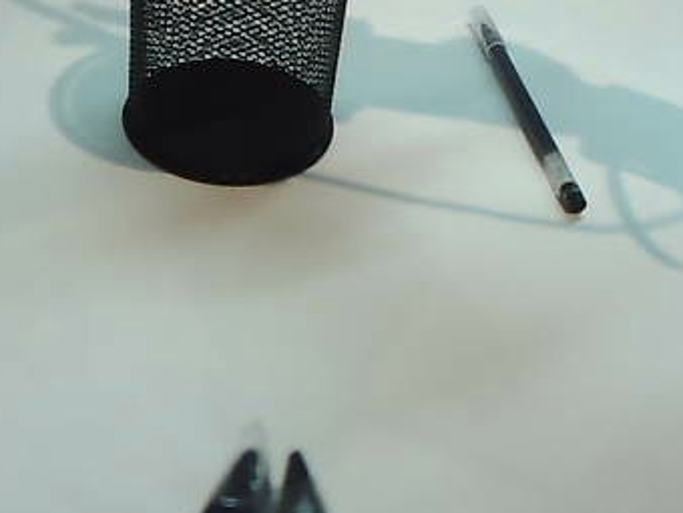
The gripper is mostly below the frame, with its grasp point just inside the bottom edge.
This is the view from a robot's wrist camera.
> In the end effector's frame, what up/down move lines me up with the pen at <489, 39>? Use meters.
Move 0.100 m down.
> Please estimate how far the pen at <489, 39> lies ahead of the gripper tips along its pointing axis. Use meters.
Looks like 0.344 m.
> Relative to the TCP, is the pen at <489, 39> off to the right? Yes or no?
Yes
